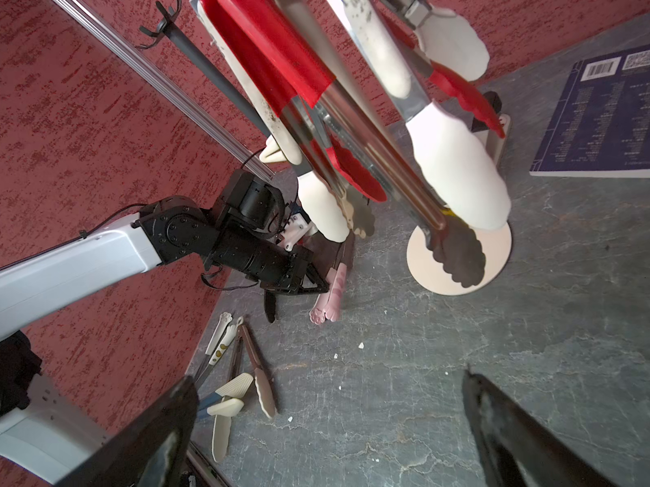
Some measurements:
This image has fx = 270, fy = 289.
The actual distance between the point at x=320, y=73 and the point at x=382, y=297 is close to 33.1 cm.
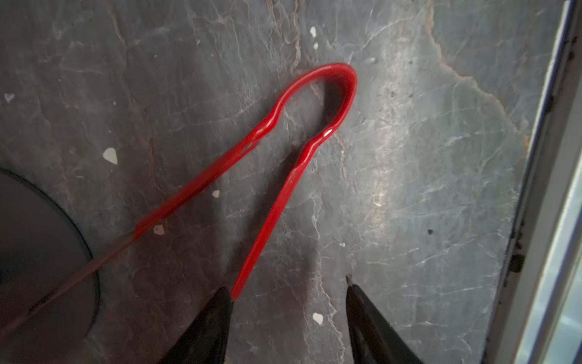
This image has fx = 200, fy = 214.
The actual distance between the point at x=428, y=149 and the point at x=319, y=327 is close to 12.6 cm.
